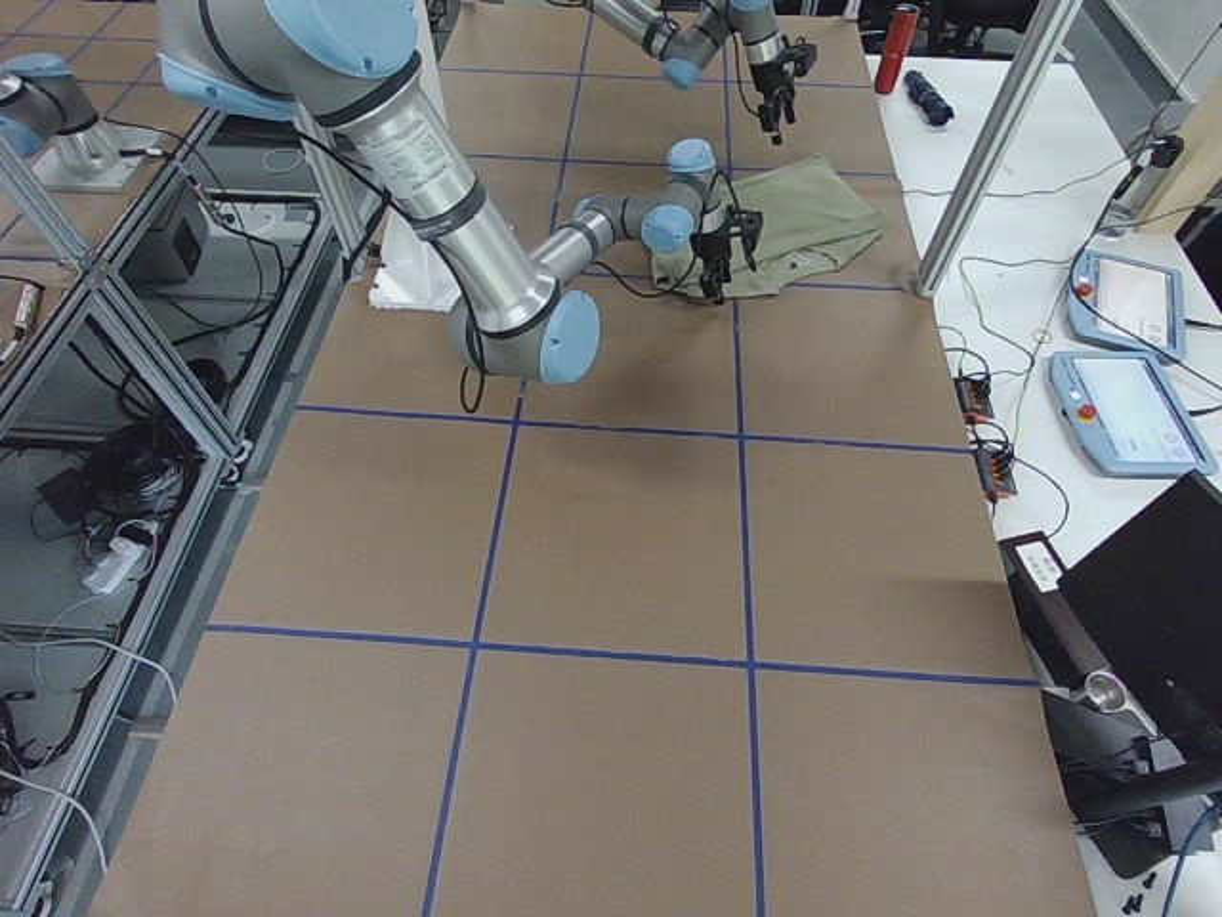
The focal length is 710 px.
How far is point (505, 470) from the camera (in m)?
1.197
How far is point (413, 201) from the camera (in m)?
0.714
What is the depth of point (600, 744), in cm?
94.8
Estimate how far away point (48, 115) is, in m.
1.542
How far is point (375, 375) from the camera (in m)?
1.323
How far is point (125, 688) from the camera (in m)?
1.730
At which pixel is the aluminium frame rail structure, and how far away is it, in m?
(144, 373), 1.759 m
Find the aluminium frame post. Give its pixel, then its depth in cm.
(1049, 33), 101.6 cm
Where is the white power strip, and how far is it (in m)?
(111, 570), 1.855 m
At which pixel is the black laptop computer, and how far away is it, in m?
(1142, 608), 0.891 m
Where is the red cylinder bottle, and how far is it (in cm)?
(902, 31), 195.1 cm
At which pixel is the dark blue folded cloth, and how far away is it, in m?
(928, 98), 2.023 m
